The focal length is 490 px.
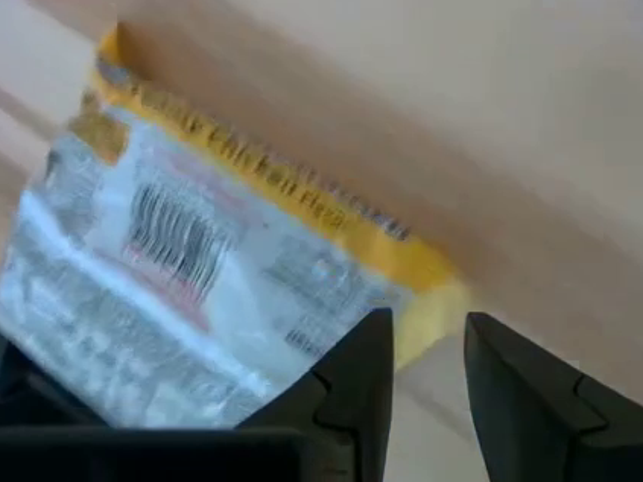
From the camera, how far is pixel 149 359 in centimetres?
15.8

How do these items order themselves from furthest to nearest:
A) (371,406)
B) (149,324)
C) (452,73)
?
(149,324) → (452,73) → (371,406)

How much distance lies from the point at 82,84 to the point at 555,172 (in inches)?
6.38

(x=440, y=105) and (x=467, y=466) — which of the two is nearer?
(x=440, y=105)

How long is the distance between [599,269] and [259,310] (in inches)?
3.77

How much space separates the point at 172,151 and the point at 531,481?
4.53 inches

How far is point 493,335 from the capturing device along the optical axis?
0.086 meters

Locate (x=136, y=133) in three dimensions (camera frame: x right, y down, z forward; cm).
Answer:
(-4.9, -2.9, 14.1)

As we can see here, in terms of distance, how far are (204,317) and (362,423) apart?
9.2cm

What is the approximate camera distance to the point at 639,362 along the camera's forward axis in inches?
5.22

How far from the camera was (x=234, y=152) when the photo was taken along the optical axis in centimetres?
14.0

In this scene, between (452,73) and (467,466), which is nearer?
(452,73)

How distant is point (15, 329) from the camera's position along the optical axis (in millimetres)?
186

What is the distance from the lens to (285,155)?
161 millimetres

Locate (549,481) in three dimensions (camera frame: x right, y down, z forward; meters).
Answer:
(0.030, 0.031, 0.061)

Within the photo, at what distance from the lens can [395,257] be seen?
133 mm

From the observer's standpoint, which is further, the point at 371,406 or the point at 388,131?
the point at 388,131

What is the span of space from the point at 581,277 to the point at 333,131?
3.33 inches

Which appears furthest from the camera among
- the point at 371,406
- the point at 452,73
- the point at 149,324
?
the point at 149,324

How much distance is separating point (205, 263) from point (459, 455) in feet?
0.353

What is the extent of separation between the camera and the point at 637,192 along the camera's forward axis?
0.397 feet

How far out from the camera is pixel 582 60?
118mm

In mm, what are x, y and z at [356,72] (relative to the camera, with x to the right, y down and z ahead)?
(10, -49, 144)
